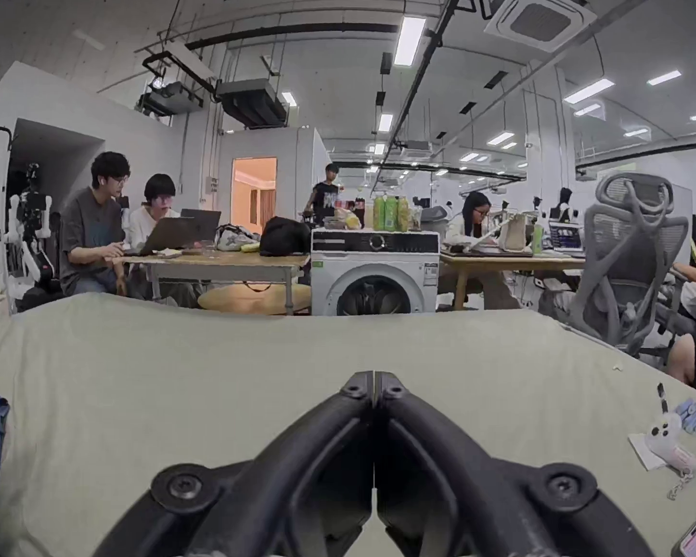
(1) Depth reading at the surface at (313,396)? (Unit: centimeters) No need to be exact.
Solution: Roughly 47 cm.
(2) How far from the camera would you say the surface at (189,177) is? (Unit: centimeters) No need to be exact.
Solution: Roughly 513 cm.
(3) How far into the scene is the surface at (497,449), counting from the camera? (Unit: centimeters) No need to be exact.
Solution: Close to 30 cm.
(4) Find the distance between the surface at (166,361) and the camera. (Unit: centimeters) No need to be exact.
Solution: Estimated at 53 cm.
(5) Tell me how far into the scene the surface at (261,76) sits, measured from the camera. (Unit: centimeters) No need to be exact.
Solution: About 561 cm from the camera.
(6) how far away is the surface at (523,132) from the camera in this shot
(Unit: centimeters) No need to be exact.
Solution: Close to 560 cm.
